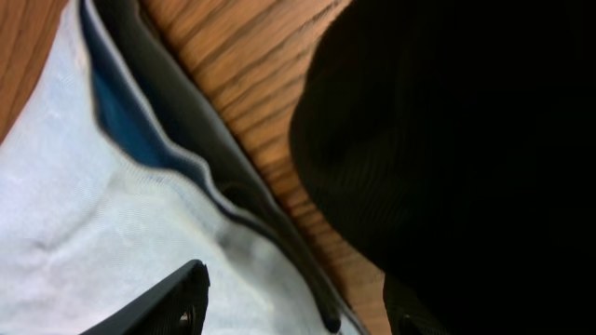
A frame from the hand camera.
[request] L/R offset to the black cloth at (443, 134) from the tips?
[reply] right by 38 millimetres
